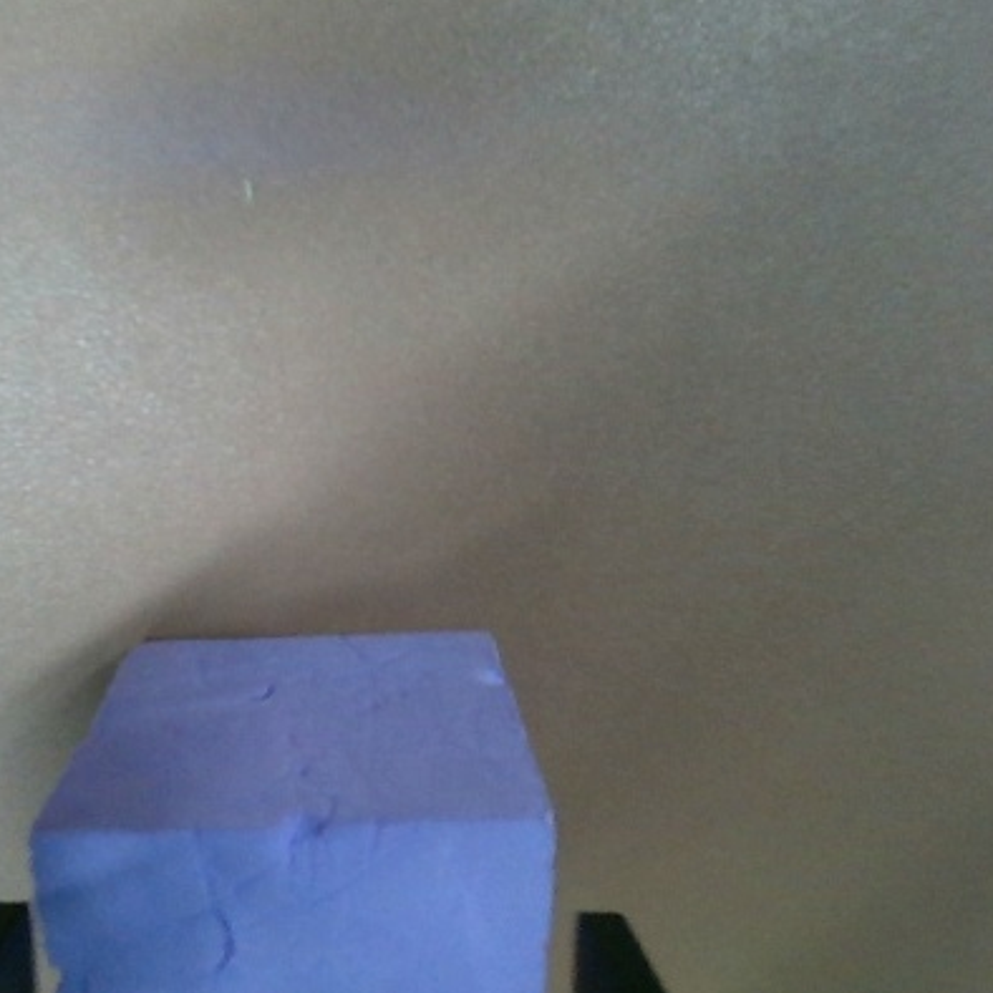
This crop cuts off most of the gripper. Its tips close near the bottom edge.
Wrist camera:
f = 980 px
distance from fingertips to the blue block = 6cm
